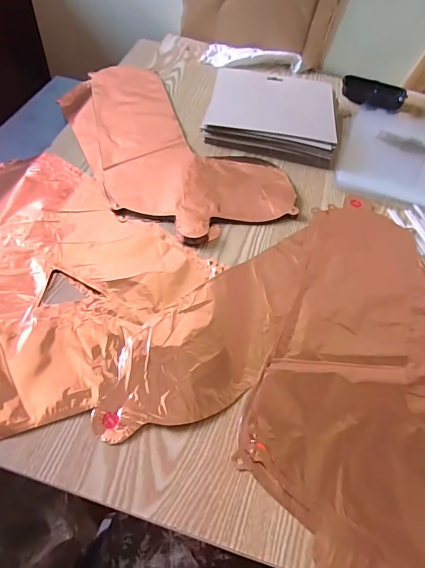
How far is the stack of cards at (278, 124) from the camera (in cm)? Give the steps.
Endpoints: (207, 107), (338, 135)
Real span ≈ 21.3 cm
Span in the image = √((338 − 207)² + (135 − 107)²) = 134 px
Focal length ≈ 390 px
Distance from the camera = focal length × real span / span in the image = 390 × 21.3 / 134 = 62.0 cm
